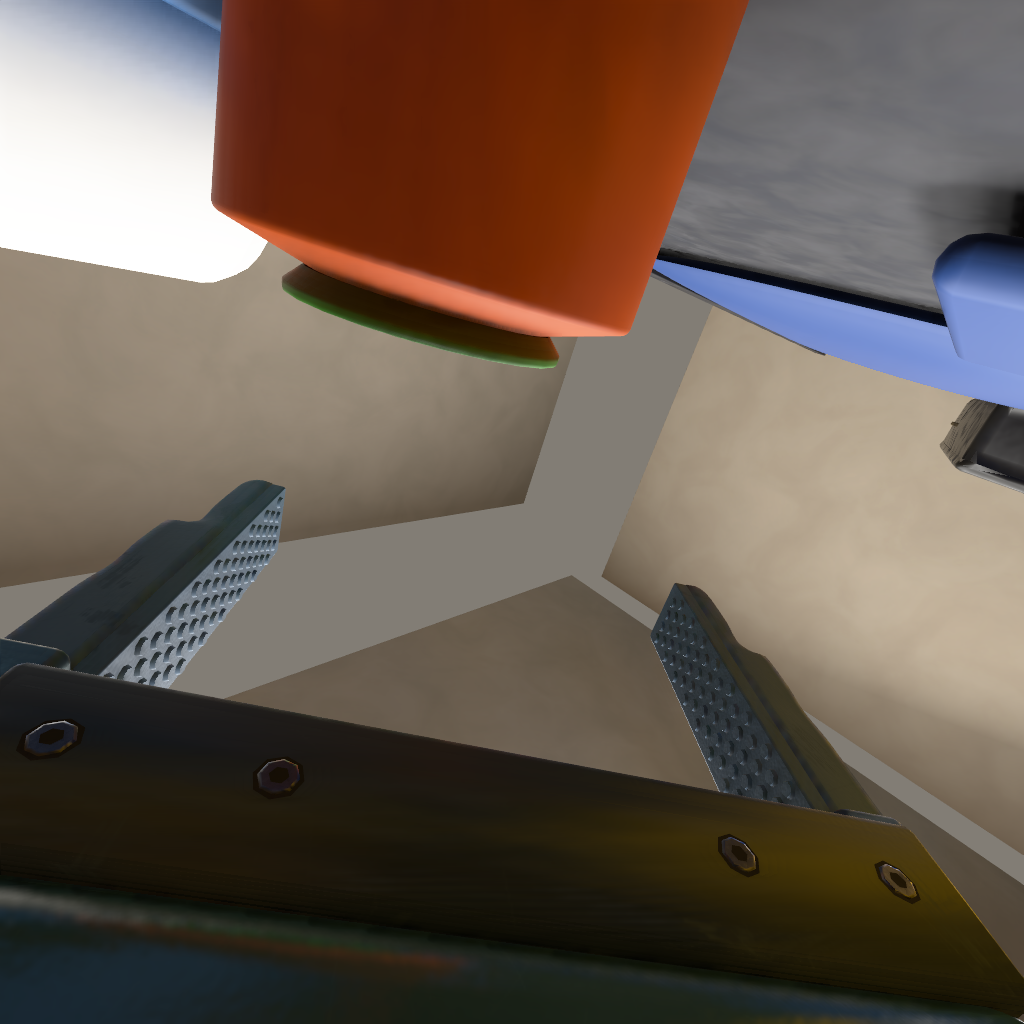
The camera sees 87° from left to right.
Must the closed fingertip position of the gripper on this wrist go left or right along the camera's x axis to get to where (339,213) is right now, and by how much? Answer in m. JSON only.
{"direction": "left", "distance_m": 0.018}

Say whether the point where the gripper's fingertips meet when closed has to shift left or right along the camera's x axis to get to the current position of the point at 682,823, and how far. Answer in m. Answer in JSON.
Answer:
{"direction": "right", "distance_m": 0.028}

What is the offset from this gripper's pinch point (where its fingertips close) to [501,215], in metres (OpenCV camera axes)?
(0.007, -0.062, -0.068)

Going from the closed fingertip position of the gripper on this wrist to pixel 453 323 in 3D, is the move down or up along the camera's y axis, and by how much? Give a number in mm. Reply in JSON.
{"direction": "up", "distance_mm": 53}

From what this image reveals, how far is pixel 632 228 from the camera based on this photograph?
0.097 metres

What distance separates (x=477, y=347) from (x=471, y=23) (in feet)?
0.156

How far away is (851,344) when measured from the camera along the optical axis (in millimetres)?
548

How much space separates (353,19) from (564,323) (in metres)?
0.052

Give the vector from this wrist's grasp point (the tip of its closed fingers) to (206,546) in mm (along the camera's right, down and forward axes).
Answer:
(-52, -9, -45)

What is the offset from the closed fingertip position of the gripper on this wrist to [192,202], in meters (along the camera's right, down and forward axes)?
(-0.108, -0.129, 0.044)

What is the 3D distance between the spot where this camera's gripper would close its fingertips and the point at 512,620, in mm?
3056

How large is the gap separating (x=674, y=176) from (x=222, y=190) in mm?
82

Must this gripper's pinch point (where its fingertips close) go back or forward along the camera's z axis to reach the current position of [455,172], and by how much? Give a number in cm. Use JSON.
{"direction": "back", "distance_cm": 7.2}

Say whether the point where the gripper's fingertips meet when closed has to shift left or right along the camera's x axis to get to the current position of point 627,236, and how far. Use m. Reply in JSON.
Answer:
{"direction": "right", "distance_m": 0.030}

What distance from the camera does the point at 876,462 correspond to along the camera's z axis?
92.48 inches

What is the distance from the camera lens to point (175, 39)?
0.571 ft

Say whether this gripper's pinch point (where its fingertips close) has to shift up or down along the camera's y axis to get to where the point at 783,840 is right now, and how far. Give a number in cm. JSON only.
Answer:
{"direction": "down", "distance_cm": 2.4}

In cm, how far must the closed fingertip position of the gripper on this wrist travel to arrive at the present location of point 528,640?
294.8

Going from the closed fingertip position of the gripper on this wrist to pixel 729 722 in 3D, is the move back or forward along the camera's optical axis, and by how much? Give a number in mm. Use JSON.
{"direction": "back", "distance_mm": 37}

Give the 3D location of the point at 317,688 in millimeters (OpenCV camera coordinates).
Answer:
(-827, 751, 2273)
